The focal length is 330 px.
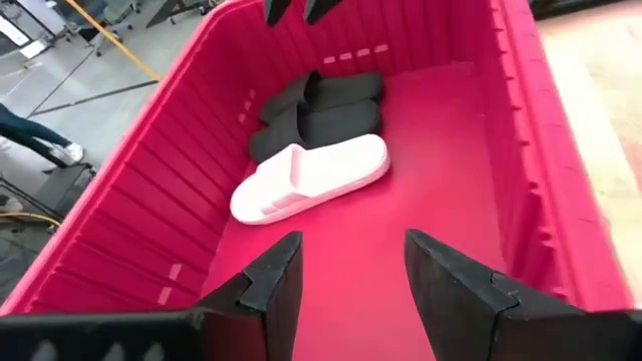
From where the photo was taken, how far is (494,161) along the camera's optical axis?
370 millimetres

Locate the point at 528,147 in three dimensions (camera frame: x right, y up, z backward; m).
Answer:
(0.119, 0.021, -0.188)

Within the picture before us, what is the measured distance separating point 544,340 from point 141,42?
4930mm

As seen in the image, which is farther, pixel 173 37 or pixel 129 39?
pixel 129 39

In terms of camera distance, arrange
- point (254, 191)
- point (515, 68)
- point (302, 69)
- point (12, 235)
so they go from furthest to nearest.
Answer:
point (12, 235)
point (302, 69)
point (254, 191)
point (515, 68)

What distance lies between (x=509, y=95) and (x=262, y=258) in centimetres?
21.5

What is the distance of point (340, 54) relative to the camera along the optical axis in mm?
573

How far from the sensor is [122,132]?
2848 millimetres

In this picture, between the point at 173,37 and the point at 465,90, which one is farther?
the point at 173,37

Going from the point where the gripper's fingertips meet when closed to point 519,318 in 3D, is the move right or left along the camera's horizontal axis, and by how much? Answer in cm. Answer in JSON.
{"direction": "right", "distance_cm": 2.2}

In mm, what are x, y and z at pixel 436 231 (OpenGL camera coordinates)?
(135, -56, -387)

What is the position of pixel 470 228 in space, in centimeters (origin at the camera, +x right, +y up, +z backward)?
(17.0, -5.1, -37.4)

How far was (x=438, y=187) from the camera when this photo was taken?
42.1cm

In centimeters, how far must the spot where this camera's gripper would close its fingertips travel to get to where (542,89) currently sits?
17.6

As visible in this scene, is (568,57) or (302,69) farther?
(302,69)

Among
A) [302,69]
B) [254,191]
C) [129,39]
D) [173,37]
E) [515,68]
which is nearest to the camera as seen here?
[515,68]

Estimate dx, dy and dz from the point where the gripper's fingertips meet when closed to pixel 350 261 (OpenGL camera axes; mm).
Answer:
(23, -76, -293)

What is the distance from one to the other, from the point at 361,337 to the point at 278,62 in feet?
1.591

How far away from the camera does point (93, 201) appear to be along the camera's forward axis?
0.342 m

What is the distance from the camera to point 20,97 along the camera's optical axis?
180.10 inches

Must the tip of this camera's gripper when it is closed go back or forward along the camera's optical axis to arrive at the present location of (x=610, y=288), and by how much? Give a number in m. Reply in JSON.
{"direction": "forward", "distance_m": 0.022}

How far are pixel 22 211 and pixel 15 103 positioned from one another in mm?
3084

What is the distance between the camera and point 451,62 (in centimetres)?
54.3

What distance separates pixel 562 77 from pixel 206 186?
534 mm

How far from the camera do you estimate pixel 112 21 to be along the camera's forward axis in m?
4.570

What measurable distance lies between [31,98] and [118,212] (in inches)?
221.53

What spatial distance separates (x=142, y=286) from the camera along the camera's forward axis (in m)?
0.379
